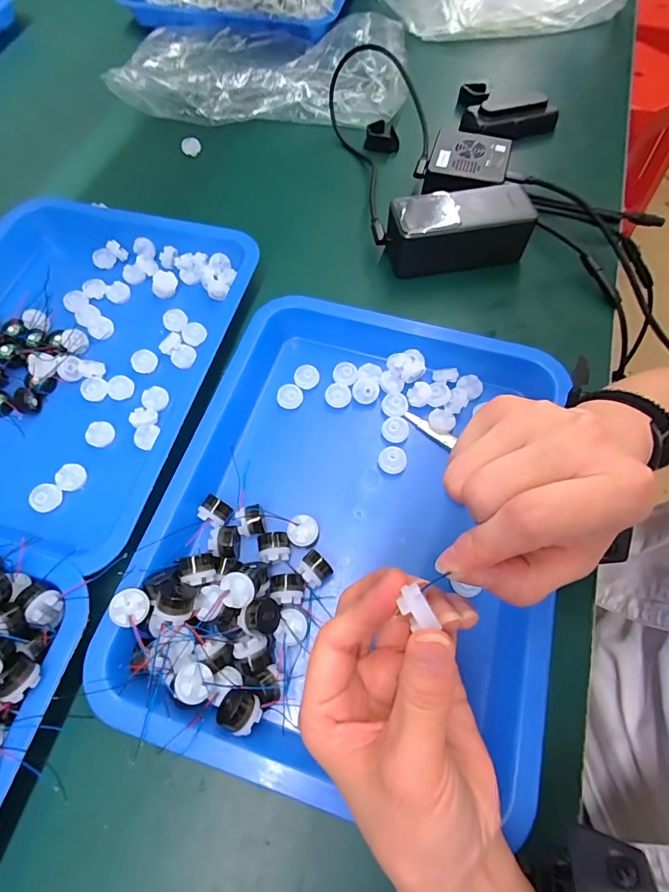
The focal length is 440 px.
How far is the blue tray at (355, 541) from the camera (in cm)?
30.6
